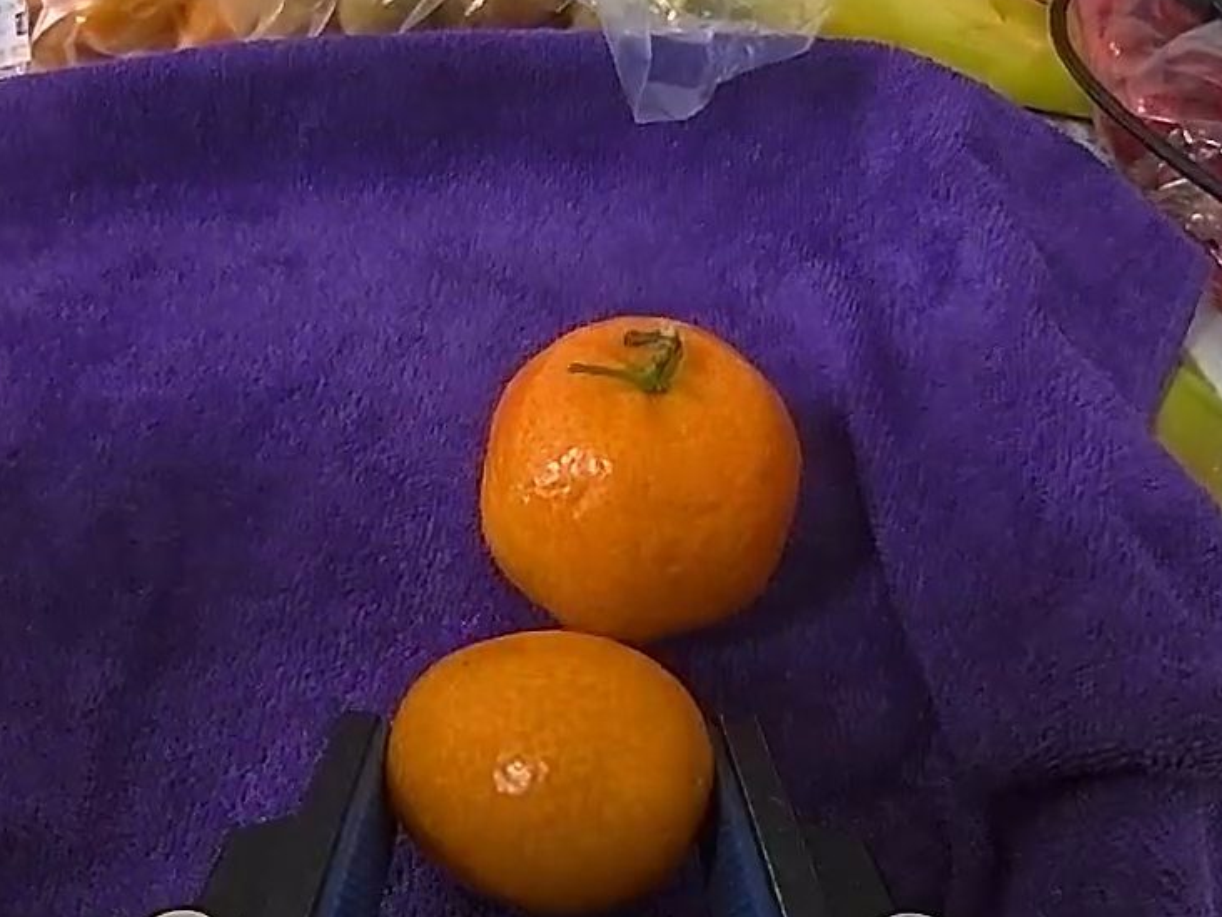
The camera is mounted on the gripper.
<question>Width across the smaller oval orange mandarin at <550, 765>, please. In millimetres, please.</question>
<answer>That'd be about 35 millimetres.</answer>
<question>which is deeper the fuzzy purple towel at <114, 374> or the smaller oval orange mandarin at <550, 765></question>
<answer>The fuzzy purple towel is the more distant one.</answer>
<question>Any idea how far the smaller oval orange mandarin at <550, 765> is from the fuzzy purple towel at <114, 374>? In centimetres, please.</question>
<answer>About 13.1 centimetres, straight-line.</answer>
